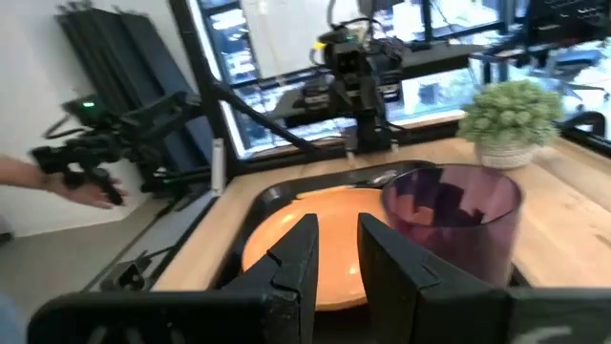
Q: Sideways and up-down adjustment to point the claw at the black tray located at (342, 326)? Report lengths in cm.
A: Right 2.1 cm; down 20.8 cm.
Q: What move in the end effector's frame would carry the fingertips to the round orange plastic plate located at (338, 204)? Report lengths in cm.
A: Right 3.3 cm; down 17.7 cm; forward 37.2 cm.
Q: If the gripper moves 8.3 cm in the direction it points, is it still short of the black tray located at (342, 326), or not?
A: Yes.
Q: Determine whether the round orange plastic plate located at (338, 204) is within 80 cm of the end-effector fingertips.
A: Yes.
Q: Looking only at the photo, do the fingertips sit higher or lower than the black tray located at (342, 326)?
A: Higher.
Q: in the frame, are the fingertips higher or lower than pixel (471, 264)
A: Higher.
